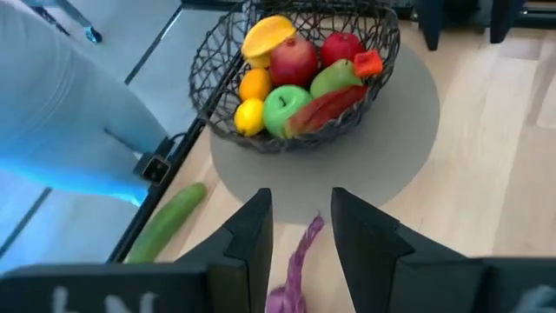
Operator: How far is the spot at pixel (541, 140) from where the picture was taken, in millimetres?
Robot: 340 mm
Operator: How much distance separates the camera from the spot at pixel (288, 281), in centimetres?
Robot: 31.0 cm
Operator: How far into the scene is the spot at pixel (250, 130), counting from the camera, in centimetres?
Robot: 42.5 cm
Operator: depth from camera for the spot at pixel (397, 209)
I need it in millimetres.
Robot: 360 mm
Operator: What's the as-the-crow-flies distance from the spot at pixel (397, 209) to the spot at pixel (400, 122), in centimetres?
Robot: 13.3 cm
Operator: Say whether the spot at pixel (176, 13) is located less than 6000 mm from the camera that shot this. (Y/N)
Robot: Y
